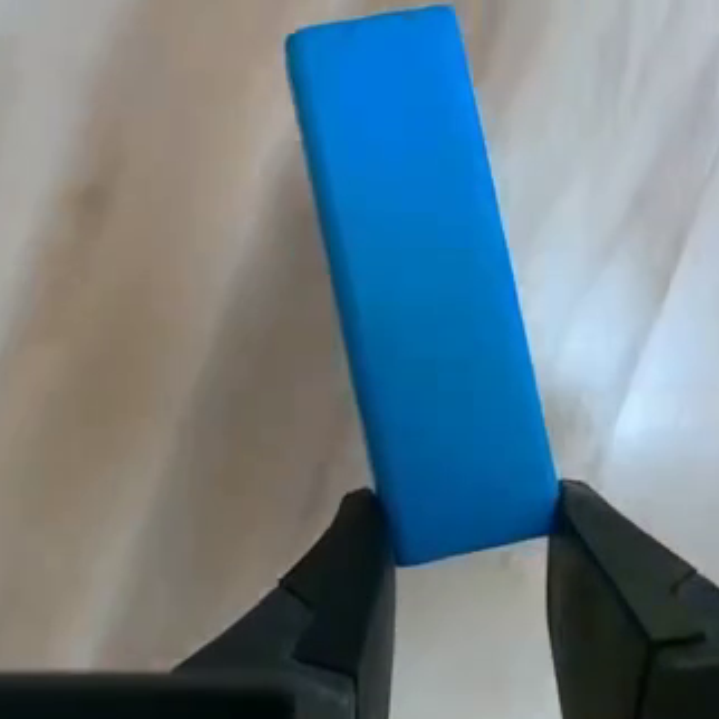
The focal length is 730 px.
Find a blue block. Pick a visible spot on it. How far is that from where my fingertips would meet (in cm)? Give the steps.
Where the fingertips would meet: pixel (447, 529), depth ≈ 10.9 cm
Blue block: pixel (394, 141), depth ≈ 9.5 cm
Forward = object depth − fingertip depth = 9.5 − 10.9 = -1.4 cm
Right of the fingertips ≈ -0.8 cm
Down from the fingertips ≈ -5.3 cm
Total distance = √(forward² + right² + down²) = √((-1.4)² + (-0.8)² + (-5.3)²) = 5.5 cm
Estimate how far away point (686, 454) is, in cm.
15.1
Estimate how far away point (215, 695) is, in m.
0.04
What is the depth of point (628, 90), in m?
0.15
